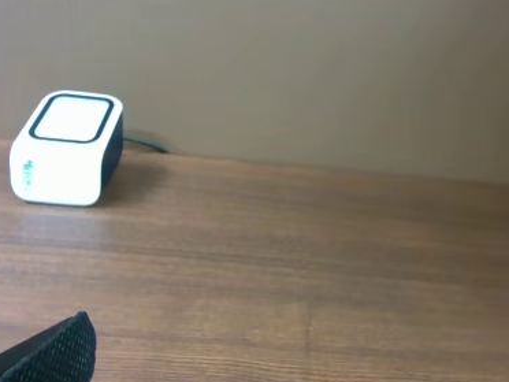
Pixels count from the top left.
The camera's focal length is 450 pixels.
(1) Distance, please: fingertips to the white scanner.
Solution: 17.2 inches, roughly.
